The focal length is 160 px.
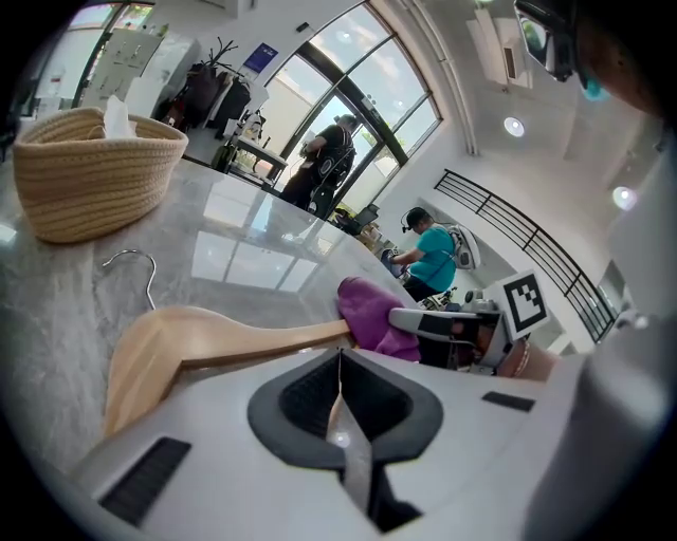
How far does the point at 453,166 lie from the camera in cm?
385.8

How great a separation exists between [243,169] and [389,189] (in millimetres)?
3414

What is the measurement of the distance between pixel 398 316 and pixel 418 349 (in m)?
0.060

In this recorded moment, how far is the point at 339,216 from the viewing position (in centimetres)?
345.8

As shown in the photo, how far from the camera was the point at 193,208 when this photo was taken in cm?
18.5

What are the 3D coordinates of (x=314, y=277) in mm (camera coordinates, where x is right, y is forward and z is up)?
(-38, 273, -10)

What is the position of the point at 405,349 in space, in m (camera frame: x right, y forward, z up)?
(0.086, 0.180, -0.098)

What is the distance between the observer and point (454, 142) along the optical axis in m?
3.327

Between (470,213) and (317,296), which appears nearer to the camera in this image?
(317,296)

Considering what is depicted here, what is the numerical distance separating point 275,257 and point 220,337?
15.9cm

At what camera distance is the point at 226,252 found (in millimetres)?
178

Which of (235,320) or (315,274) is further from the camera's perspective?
(315,274)

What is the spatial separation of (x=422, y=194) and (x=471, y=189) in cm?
147.4

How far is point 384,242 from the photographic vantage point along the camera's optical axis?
4.206 metres

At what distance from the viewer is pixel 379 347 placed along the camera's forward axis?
0.184 metres

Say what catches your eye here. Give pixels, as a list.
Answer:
- round woven straw basket [95, 174]
- wire hook [151, 277]

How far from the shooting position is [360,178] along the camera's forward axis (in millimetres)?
3539
